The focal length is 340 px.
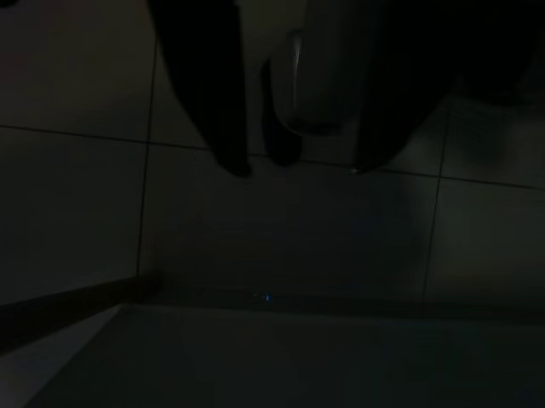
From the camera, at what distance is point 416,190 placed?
0.678 m

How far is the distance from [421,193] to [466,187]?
0.324 ft

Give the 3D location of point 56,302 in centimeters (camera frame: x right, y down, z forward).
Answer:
(-22.5, 9.7, 35.1)

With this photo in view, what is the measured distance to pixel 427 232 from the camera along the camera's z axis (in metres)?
0.694

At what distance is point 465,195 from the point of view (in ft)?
2.269

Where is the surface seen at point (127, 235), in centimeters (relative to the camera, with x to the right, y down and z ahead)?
(-27.3, 4.9, 63.7)

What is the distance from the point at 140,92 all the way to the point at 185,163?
14.8 cm

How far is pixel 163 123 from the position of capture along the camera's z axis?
24.28 inches

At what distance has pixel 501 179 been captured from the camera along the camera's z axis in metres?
0.693

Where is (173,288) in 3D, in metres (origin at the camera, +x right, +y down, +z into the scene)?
(-0.192, 0.154, 0.656)

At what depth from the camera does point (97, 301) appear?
421 mm

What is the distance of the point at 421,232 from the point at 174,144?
1.692 ft

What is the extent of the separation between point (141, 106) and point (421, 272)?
638mm

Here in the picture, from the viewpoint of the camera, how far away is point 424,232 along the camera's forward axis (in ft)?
2.274

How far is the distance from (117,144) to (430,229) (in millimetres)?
633

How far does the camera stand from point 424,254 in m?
0.700

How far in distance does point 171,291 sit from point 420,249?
0.505 metres

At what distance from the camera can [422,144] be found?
2.178ft
